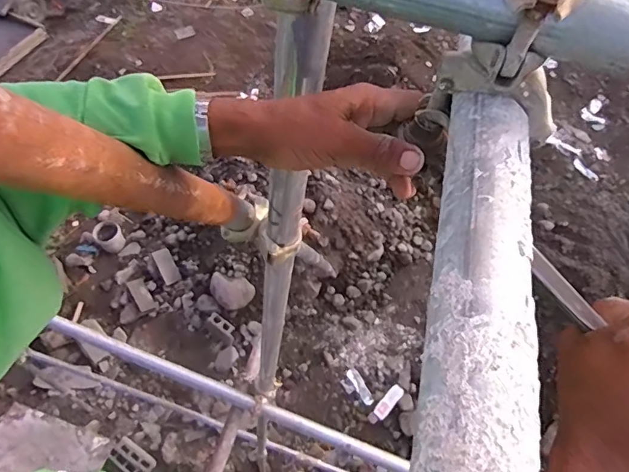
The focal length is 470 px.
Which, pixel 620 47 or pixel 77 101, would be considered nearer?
pixel 620 47

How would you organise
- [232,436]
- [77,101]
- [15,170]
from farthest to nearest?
1. [232,436]
2. [77,101]
3. [15,170]

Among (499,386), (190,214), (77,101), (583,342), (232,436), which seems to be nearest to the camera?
(499,386)

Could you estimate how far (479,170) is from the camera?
0.266m

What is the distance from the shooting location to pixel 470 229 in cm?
23.9

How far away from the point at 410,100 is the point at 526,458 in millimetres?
278

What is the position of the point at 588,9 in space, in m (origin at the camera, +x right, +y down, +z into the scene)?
(0.147, -0.121, 0.253)

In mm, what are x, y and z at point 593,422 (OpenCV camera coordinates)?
(170, 114, 289)

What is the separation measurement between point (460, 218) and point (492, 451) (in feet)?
0.389

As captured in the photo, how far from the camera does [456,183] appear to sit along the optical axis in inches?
10.65

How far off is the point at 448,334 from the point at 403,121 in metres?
0.226

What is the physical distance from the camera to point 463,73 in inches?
12.58

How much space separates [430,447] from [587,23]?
0.236 meters

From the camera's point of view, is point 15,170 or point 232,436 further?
point 232,436

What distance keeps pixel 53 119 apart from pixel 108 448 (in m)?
1.679

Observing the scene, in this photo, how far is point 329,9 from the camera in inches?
15.03

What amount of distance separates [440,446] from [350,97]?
10.42 inches

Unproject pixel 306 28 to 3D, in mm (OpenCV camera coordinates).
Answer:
(-7, -174, 394)

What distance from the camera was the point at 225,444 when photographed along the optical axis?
65.67 inches

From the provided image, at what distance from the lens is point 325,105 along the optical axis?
36.2 cm

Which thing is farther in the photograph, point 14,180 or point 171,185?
point 171,185

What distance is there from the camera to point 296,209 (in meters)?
0.644

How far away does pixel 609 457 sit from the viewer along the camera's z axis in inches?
11.04
